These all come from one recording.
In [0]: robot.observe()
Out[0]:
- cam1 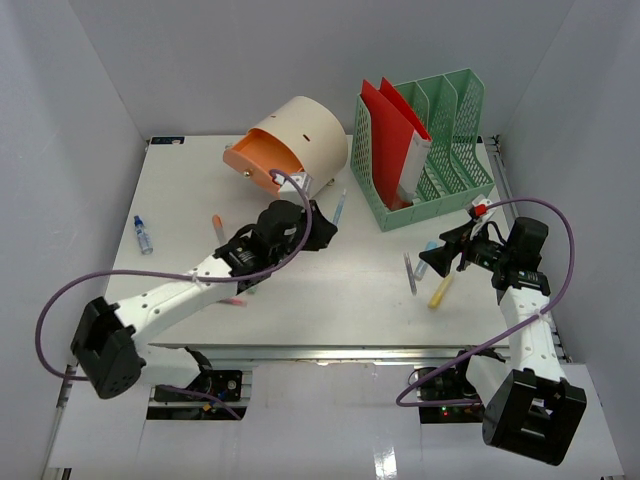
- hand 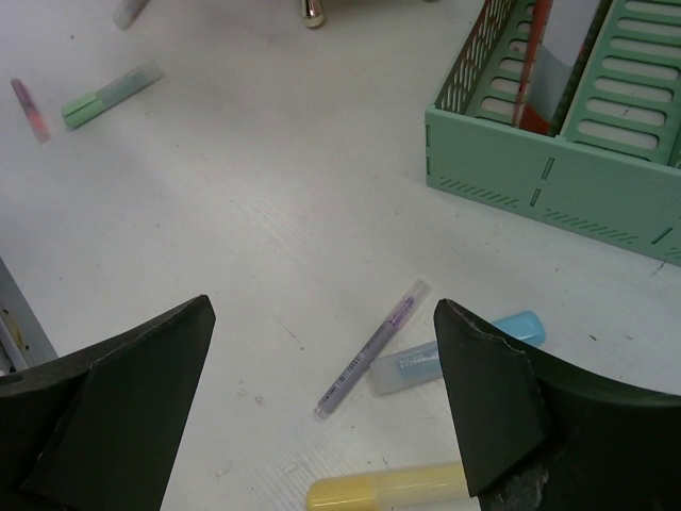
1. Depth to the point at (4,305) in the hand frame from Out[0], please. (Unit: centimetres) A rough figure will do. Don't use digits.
Thirty-nine centimetres
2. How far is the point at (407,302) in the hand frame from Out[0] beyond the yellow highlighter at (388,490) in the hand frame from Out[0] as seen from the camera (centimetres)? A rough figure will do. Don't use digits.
Six centimetres
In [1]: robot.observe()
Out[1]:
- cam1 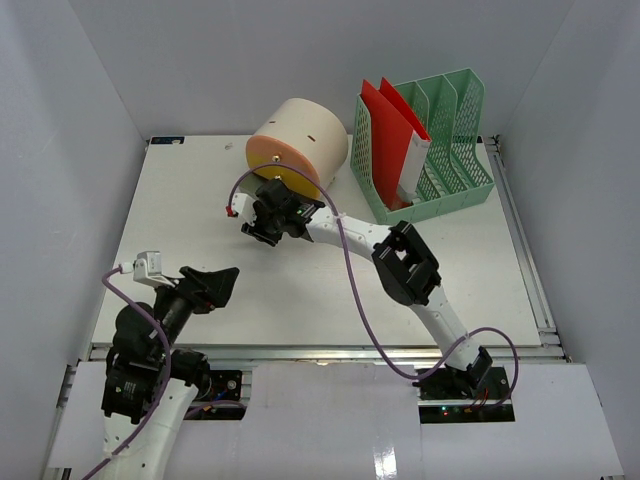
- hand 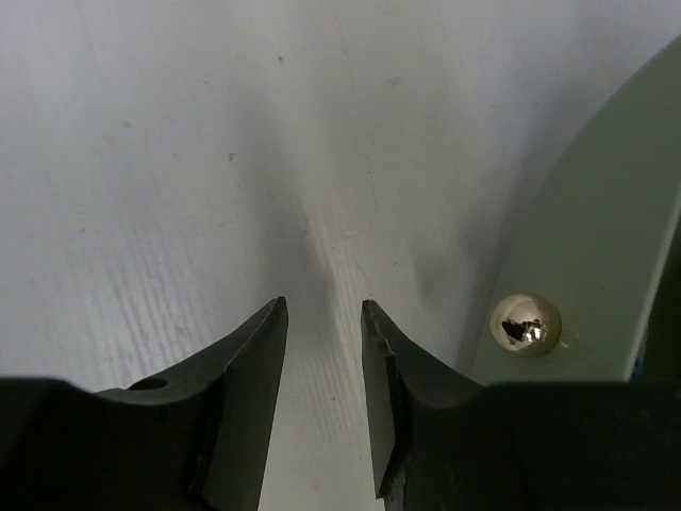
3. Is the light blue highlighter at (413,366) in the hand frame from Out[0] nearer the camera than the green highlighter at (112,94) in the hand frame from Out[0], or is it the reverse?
The light blue highlighter
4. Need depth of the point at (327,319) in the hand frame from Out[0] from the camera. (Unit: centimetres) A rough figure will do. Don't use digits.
Thirty-two centimetres
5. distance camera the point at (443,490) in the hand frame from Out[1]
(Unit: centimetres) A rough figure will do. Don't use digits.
Five centimetres
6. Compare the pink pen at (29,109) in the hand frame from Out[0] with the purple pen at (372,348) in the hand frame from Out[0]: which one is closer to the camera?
The purple pen
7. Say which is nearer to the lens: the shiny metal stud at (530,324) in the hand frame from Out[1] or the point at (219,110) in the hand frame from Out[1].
The shiny metal stud at (530,324) in the hand frame from Out[1]
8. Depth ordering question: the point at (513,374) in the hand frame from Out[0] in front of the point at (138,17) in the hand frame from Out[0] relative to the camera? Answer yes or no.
Yes
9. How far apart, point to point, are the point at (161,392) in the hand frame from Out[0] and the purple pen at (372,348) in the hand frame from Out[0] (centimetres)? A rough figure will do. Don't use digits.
Twenty centimetres
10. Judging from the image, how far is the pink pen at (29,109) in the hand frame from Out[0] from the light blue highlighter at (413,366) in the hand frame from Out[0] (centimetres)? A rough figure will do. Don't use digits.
Fifty-three centimetres
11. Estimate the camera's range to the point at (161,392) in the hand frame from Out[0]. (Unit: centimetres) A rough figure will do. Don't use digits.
Eleven centimetres
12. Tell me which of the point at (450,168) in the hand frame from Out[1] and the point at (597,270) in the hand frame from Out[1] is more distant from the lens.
The point at (450,168) in the hand frame from Out[1]
